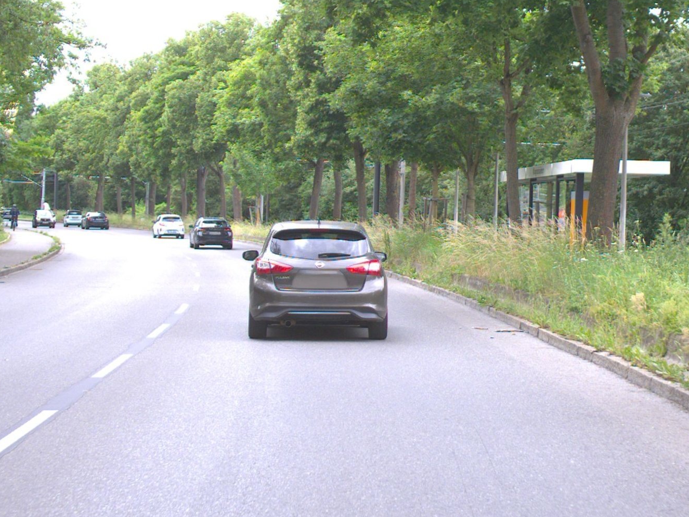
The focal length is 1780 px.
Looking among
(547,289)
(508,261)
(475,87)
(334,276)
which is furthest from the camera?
(475,87)

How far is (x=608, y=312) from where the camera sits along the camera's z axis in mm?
20611

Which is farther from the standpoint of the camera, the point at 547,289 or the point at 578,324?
the point at 547,289

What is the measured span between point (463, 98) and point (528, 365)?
25.9 m

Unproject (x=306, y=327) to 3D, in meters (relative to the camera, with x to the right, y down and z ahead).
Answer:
(-0.47, 0.84, 21.74)

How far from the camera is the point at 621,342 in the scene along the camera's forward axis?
19.0 metres

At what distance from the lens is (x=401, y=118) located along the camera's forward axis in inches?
1784

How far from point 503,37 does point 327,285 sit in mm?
12385

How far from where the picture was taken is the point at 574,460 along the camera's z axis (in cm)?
1147

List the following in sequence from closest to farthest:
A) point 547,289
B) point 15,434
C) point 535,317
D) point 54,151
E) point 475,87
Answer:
1. point 15,434
2. point 535,317
3. point 547,289
4. point 475,87
5. point 54,151

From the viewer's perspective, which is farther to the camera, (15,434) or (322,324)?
(322,324)

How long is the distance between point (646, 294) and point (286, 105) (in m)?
57.7

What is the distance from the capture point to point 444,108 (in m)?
45.1

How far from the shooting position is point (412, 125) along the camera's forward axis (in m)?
45.8

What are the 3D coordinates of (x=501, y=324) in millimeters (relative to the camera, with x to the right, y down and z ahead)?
(2341, 974, 26588)

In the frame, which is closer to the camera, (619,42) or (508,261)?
(619,42)

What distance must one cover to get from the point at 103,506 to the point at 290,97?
66.5 m

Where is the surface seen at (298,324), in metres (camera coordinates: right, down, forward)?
(-0.56, 0.80, 21.70)

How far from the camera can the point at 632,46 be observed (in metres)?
30.0

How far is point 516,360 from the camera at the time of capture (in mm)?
19606

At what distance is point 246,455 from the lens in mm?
11637

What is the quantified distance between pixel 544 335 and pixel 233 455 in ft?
42.8

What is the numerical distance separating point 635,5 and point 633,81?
1.30 meters
